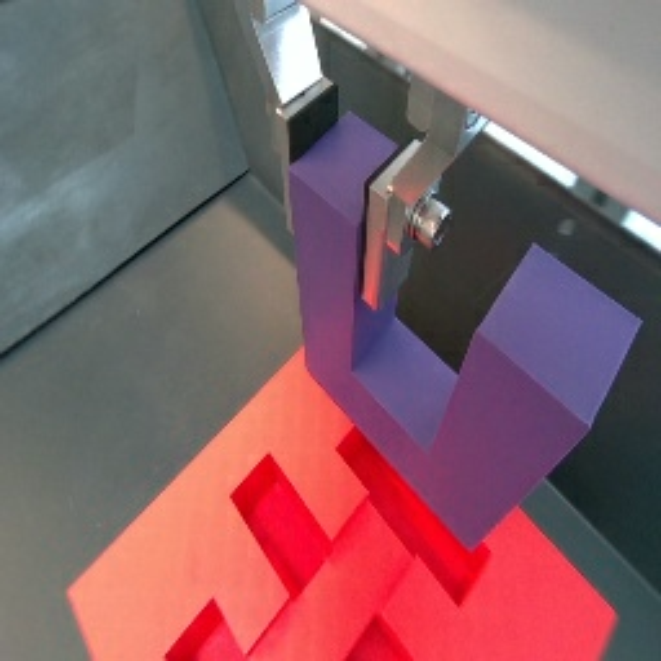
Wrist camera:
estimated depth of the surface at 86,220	0.406 meters
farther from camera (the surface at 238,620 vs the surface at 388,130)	the surface at 388,130
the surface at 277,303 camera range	0.399 meters
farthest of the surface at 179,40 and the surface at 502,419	the surface at 179,40
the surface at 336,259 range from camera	0.139 meters
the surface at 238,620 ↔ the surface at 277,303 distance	0.222 meters
